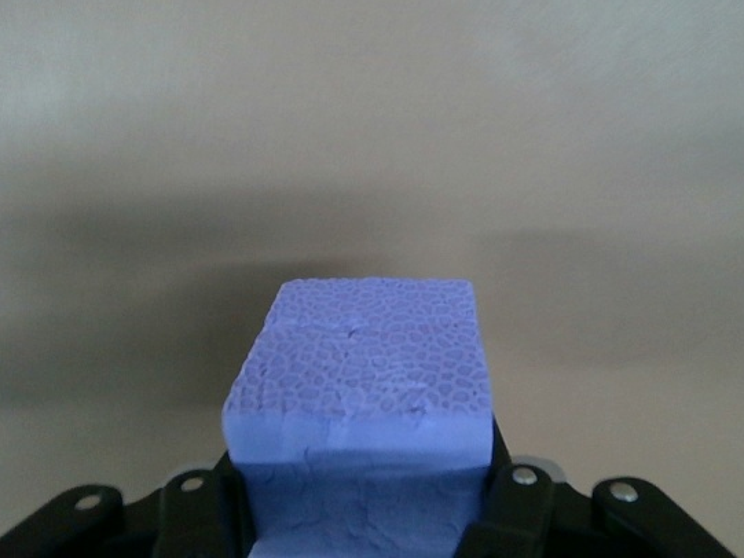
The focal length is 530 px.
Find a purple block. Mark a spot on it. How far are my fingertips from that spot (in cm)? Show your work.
Where the fingertips would meet: at (375, 424), depth ≈ 16.4 cm
Purple block: at (359, 407), depth ≈ 11.1 cm
Ahead = object depth - fingertip depth = 11.1 - 16.4 = -5.3 cm
Right of the fingertips ≈ 0.0 cm
Down from the fingertips ≈ -2.3 cm
Total distance = √(ahead² + right² + down²) = √((-5.3)² + 0.0² + (-2.3)²) = 5.8 cm
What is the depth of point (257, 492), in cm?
11.6
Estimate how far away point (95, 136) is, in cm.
28.2
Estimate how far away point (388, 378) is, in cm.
12.0
